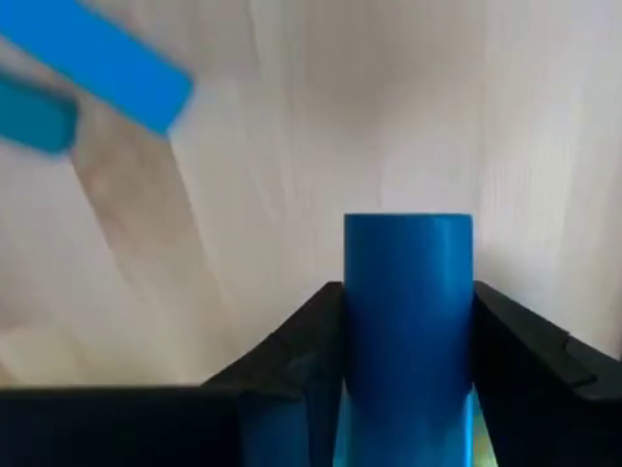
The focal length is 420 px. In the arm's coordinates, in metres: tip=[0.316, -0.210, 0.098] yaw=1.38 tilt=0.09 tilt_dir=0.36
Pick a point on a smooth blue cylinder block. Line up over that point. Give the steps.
Smooth blue cylinder block: pixel (408, 279)
Spot straight below the gripper: (402, 305)
Offset right in the picture ≈ -0.002 m
Offset up in the picture ≈ 0.019 m
Picture right, in the arm's axes = (cos(yaw), sin(yaw)) = (cos(1.38), sin(1.38)) = (0.190, 0.982)
Picture up, in the arm's axes = (-sin(yaw), cos(yaw)) = (-0.982, 0.190)
Move = offset right × picture right + offset up × picture up = -0.002 × (0.190, 0.982) + 0.019 × (-0.982, 0.190) = (-0.019, 0.002) m
New position = tip + move = (0.316, -0.210) + (-0.019, 0.002) = (0.297, -0.208) m
Length of the move = √((-0.019)² + 0.002²) = 0.019 m
Lined up already (within 0.02 m)? 0.019 < 0.02, so yes
